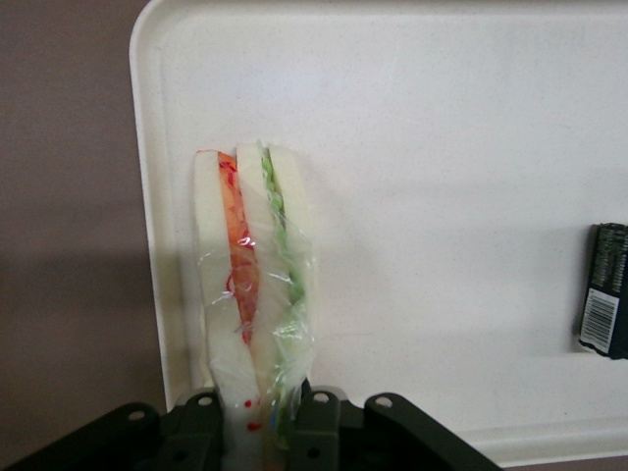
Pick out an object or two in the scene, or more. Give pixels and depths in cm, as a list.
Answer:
- sandwich (250,294): 12.8 cm
- small black box (605,289): 20.9 cm
- cream tray (442,177): 20.7 cm

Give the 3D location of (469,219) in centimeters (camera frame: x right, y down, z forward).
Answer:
(8.5, -1.2, 21.2)

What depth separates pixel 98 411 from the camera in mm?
212

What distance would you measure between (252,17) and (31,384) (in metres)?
0.23

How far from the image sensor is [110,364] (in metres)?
0.21

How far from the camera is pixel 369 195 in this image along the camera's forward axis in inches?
8.06

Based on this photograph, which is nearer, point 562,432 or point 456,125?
point 456,125

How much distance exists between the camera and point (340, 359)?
0.22 metres

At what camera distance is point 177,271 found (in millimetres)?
201

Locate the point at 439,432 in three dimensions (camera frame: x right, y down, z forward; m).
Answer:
(0.032, 0.050, 0.099)

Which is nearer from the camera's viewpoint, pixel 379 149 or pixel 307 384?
pixel 307 384

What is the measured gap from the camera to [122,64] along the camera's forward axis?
186 millimetres

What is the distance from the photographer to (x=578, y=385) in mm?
235

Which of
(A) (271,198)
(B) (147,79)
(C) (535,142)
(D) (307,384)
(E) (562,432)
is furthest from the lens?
(E) (562,432)

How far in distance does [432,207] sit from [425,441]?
13.8 cm

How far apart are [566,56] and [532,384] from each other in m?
0.19

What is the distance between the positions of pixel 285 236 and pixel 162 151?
95 millimetres

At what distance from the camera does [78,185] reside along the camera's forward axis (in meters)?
0.19
